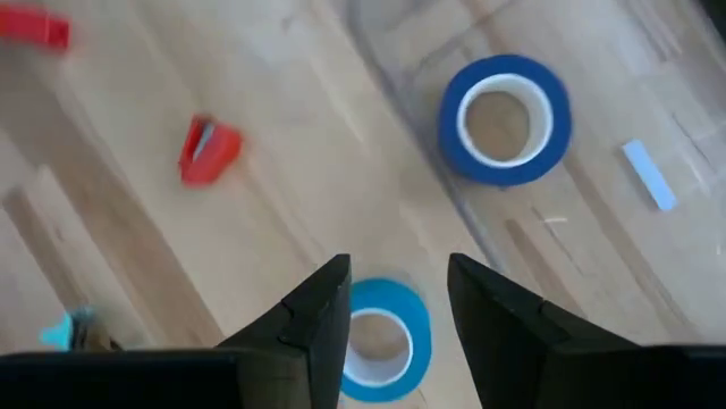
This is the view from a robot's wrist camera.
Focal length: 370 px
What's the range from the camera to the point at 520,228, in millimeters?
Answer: I'd say 202 millimeters.
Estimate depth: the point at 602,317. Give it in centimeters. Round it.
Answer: Approximately 20 centimeters.
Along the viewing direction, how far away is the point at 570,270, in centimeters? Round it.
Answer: It's roughly 20 centimeters from the lens.
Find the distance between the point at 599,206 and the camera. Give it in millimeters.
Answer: Its depth is about 196 millimeters.
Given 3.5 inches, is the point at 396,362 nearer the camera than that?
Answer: No
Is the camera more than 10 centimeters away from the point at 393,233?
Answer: Yes
